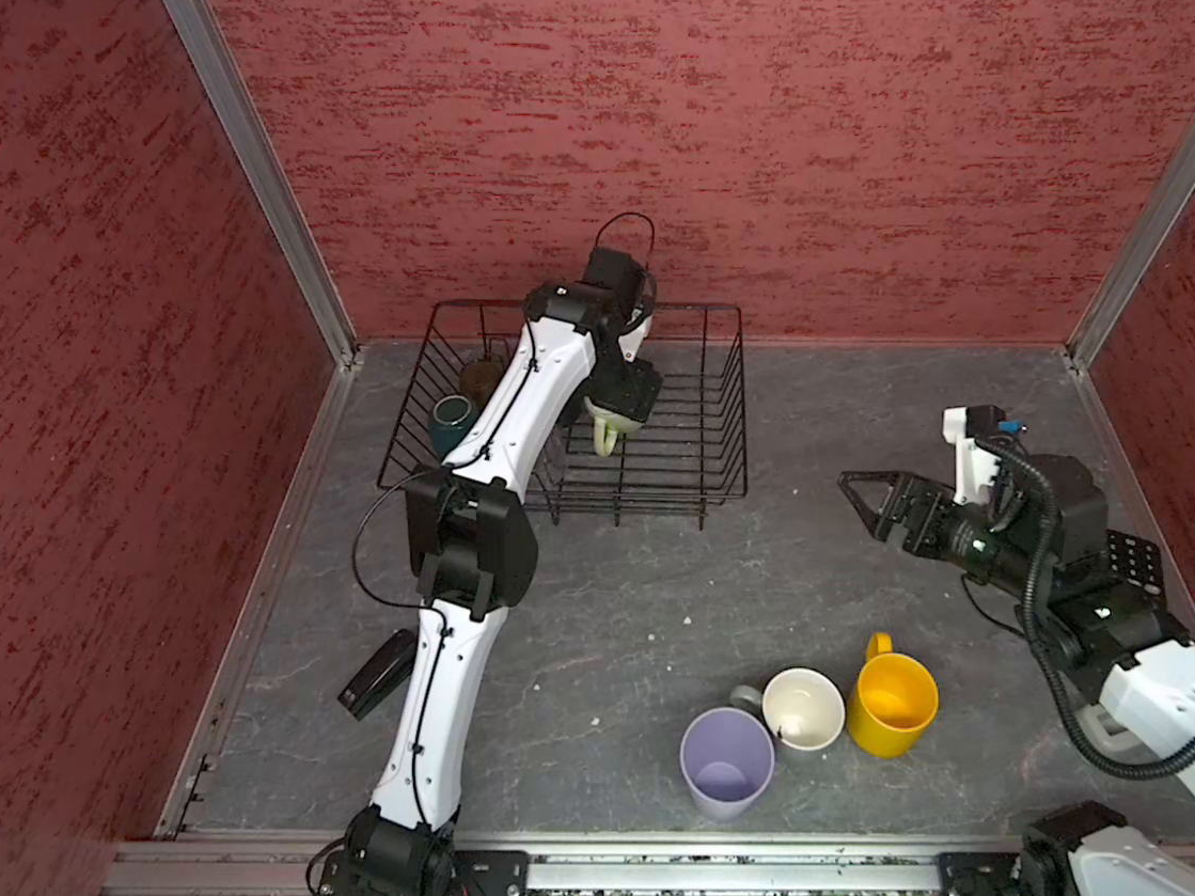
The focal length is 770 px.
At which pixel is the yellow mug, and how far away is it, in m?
(893, 701), 0.864 m
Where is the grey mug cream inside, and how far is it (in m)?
(806, 706), 0.859 m
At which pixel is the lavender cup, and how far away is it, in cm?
(726, 759), 83.1 cm
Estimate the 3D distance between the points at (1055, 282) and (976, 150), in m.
0.30
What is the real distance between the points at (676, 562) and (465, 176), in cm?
58.5
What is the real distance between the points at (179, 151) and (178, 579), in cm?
48.1
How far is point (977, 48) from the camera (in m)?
0.91
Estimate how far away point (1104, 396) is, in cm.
125.3
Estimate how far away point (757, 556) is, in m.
1.00
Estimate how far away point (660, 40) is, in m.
0.89
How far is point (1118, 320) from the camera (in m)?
1.20
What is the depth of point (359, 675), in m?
0.86
